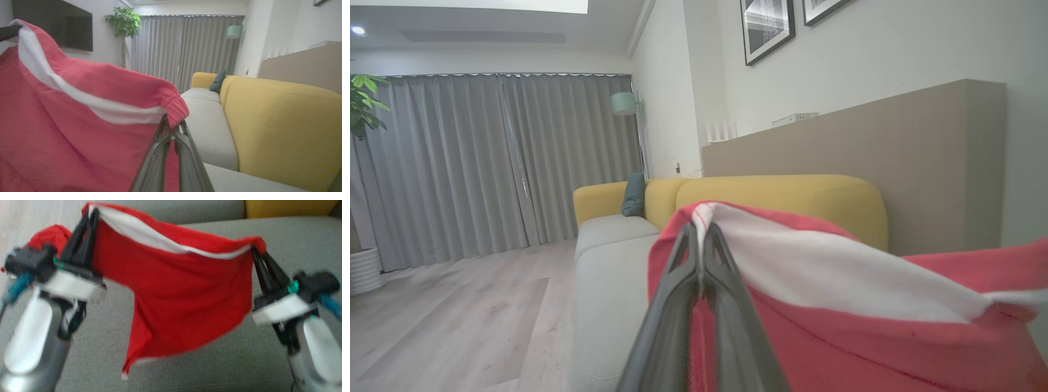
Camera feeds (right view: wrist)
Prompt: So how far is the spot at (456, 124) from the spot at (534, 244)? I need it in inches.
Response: 63.7 in

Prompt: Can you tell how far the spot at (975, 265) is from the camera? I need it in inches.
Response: 5.2 in

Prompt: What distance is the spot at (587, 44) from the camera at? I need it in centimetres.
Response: 331.7 cm

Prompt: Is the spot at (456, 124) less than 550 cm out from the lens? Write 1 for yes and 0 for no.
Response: 1

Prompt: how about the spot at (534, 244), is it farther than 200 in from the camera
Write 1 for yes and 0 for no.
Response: 0

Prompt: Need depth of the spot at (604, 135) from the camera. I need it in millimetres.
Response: 3611 mm

